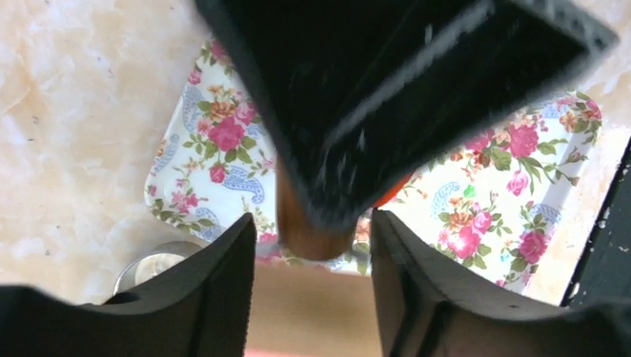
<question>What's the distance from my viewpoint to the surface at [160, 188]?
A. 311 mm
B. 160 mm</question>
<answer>A</answer>
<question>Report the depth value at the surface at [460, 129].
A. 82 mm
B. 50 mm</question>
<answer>A</answer>
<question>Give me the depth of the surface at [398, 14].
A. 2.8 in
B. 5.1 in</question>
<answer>A</answer>
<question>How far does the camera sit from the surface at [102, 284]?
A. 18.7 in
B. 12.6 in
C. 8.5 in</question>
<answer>B</answer>
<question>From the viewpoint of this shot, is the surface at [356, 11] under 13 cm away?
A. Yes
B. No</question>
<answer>A</answer>
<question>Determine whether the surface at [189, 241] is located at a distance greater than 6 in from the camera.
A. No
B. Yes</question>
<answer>B</answer>
